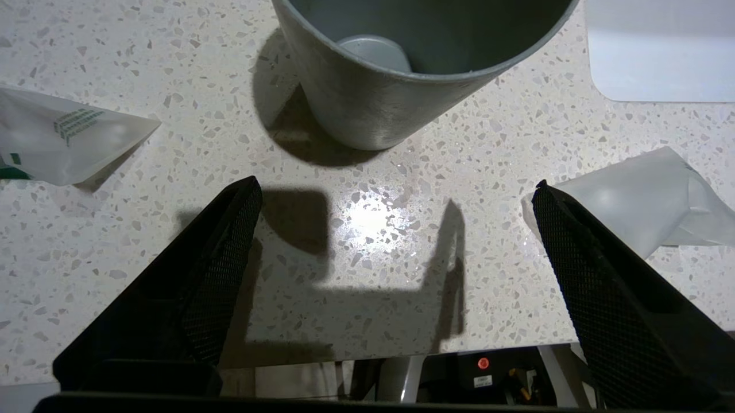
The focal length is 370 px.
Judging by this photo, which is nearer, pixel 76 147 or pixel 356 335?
pixel 76 147

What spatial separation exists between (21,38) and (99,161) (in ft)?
0.256

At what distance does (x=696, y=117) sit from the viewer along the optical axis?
0.675 ft

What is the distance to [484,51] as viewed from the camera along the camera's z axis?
11.9cm

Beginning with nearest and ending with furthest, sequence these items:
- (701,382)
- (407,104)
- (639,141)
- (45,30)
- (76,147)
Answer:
(701,382)
(407,104)
(76,147)
(45,30)
(639,141)

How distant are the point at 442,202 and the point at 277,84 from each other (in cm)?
10.0

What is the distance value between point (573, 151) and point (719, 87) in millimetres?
102

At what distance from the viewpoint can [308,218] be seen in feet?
0.581

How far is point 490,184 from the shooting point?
0.620ft

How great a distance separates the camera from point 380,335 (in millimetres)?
178

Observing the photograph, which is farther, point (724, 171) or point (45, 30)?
point (724, 171)

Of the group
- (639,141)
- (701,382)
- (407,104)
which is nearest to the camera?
(701,382)

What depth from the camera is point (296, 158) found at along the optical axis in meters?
0.178

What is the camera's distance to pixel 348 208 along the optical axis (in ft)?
0.589

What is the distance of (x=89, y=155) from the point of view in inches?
5.70

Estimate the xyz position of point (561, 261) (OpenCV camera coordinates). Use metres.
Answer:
(0.058, 0.015, 0.109)

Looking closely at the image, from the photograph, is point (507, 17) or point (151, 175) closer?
point (507, 17)

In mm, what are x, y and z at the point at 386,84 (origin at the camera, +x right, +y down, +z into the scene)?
(4, -27, 79)

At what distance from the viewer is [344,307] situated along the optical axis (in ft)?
0.579

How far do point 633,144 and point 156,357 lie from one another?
23.6cm

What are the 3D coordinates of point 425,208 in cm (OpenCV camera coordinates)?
(2.9, -0.1, 18.4)

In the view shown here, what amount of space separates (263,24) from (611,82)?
0.188 m

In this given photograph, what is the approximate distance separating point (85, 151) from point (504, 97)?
0.193 m
